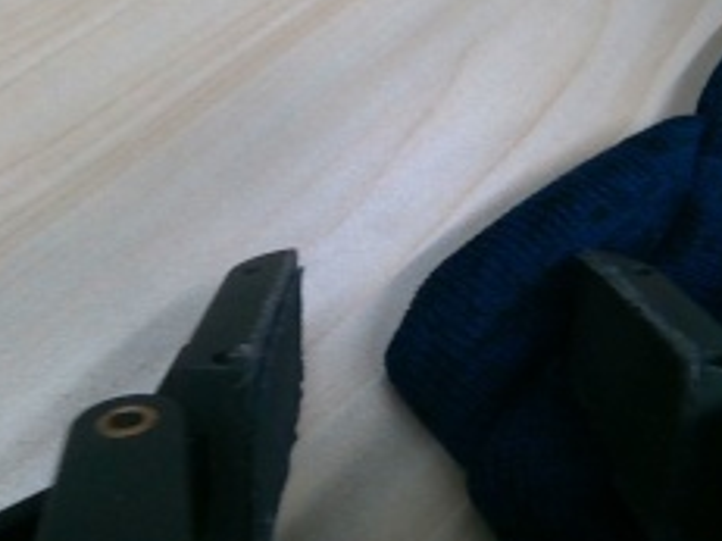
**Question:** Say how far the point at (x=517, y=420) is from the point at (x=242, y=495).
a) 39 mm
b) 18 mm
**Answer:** a

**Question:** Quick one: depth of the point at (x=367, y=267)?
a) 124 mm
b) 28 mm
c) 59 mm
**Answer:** a

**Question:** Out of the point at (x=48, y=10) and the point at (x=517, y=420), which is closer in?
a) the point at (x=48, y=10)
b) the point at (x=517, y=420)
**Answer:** b

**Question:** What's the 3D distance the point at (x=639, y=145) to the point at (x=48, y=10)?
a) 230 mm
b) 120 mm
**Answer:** b

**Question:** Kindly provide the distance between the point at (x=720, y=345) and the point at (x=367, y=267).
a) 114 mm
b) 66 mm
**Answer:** b

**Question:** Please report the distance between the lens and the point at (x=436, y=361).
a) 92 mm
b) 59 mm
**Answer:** a

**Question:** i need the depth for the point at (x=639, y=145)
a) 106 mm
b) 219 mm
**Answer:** a

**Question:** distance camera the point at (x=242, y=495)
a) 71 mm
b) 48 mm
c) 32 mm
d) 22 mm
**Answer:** a

